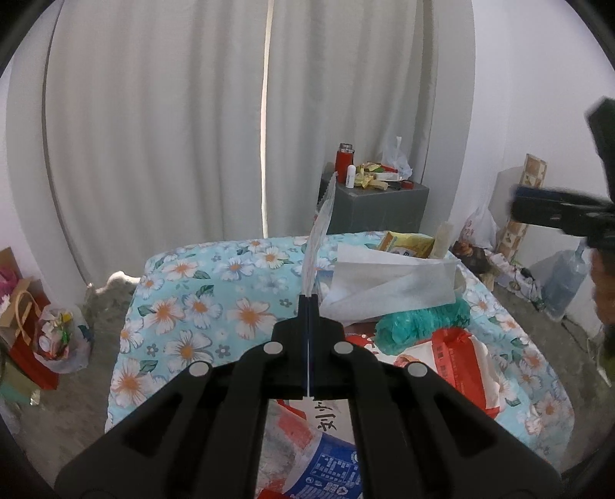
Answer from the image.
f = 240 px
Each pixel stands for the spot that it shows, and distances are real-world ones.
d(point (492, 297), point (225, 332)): 46 centimetres
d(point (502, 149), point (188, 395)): 179 centimetres
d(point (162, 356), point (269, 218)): 91 centimetres
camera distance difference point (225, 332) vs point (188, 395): 21 centimetres
